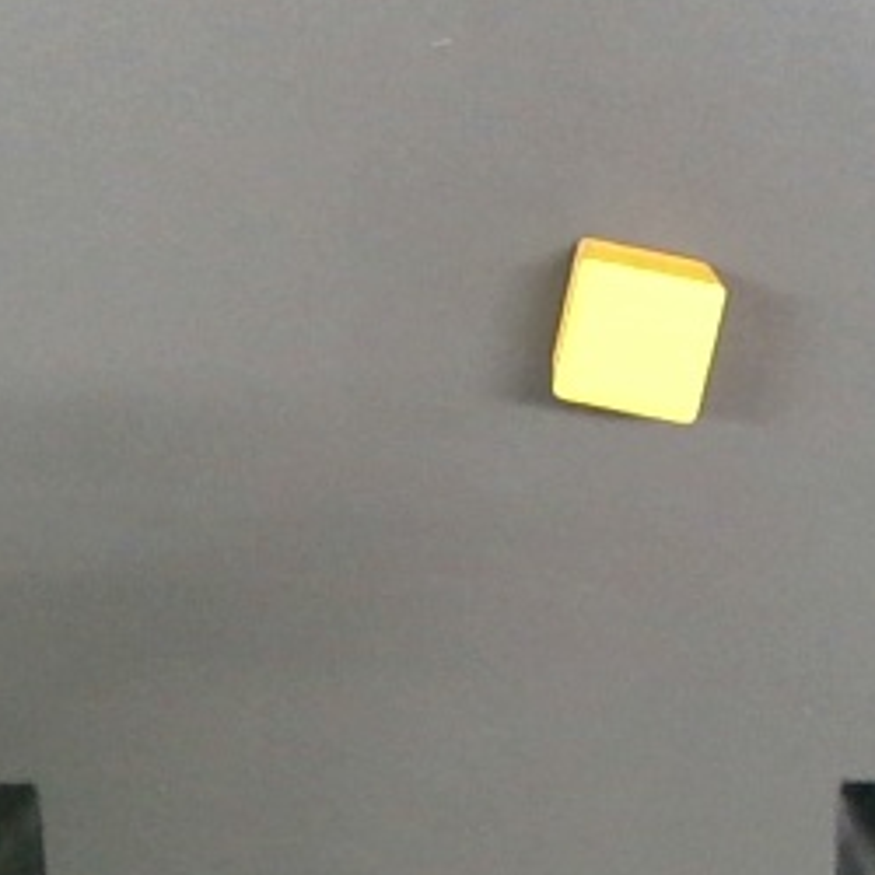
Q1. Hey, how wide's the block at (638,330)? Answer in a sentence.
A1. The real width of the block at (638,330) is roughly 5.1 cm.

